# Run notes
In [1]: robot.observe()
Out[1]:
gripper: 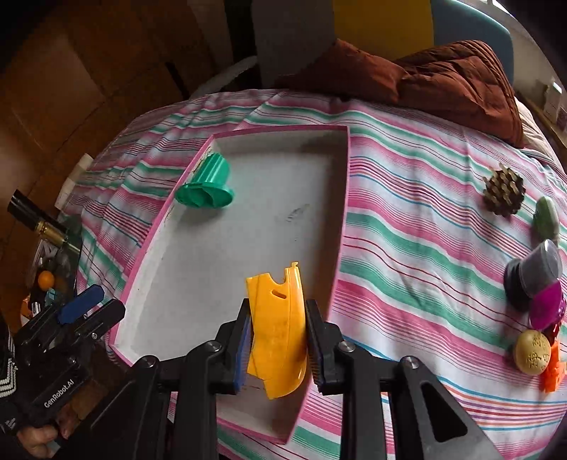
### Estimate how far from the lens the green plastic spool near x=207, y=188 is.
8.2 in

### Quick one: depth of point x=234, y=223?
8.6 in

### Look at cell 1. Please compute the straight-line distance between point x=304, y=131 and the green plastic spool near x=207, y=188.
5.3 in

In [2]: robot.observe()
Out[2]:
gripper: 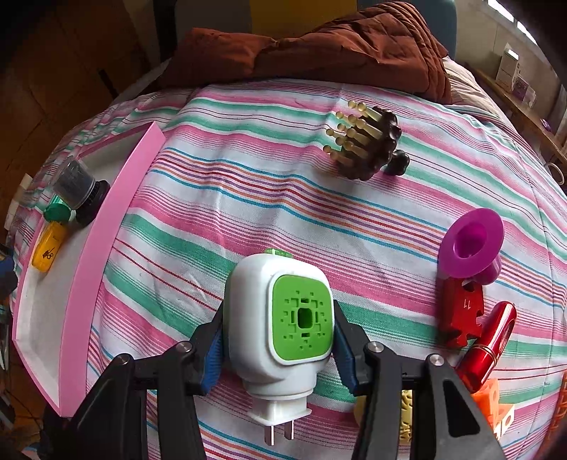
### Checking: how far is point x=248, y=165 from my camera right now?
6.9 in

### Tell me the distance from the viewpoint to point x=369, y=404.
1.9 in

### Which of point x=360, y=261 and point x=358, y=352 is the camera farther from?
point x=360, y=261

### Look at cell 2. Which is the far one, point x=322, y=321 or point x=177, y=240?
point x=177, y=240

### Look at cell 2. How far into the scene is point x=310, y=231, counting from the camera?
5.7 in

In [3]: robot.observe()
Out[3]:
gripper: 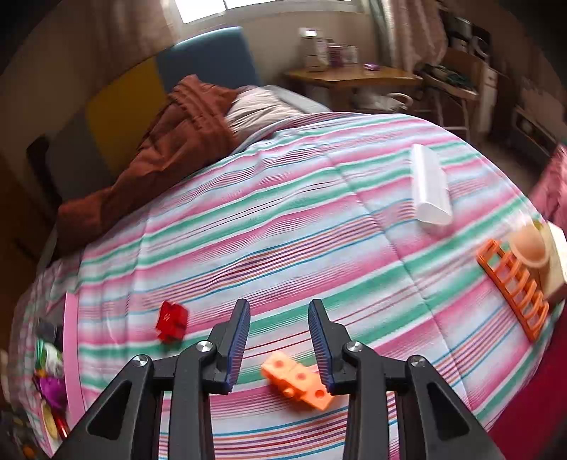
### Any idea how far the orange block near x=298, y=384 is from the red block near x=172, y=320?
5.7 in

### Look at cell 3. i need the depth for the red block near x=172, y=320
7.9 in

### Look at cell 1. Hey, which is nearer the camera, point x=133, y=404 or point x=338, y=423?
point x=133, y=404

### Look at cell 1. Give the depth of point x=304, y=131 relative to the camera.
9.3 in

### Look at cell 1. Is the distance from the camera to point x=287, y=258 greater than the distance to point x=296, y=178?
no

